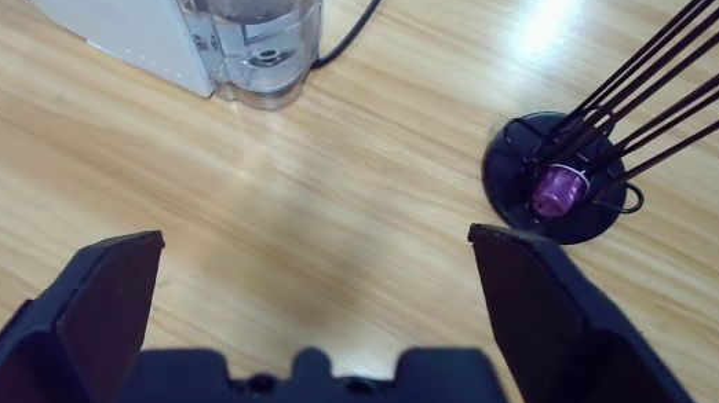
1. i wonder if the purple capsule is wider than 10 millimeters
yes
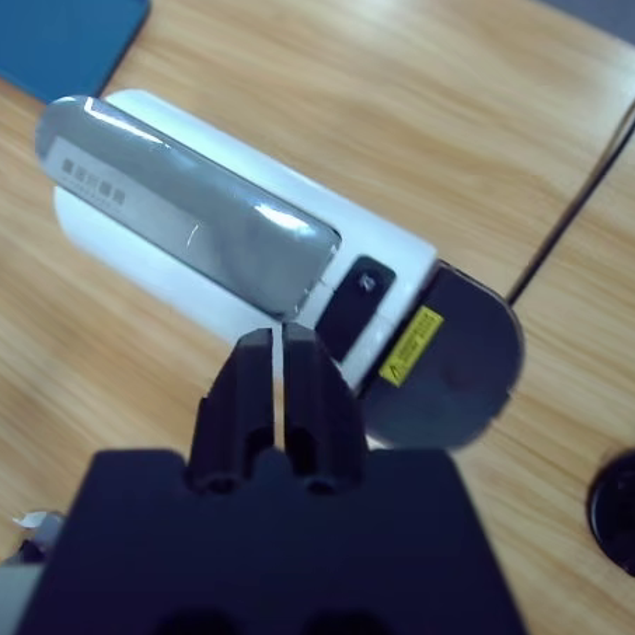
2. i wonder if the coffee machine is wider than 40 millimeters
yes
